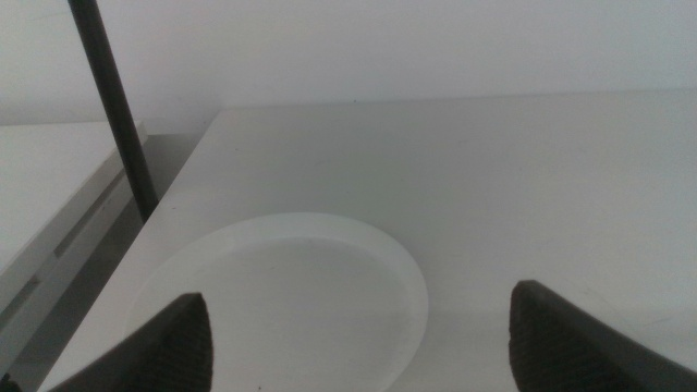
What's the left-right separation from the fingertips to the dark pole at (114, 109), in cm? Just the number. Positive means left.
+19.3
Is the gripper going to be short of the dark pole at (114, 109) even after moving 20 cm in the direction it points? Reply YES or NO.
YES
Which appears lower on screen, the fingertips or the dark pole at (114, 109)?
the fingertips
